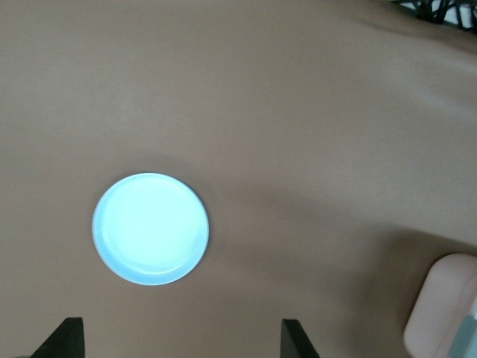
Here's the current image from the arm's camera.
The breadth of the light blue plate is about 18.9 centimetres.
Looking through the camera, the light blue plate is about 55.3 centimetres away.
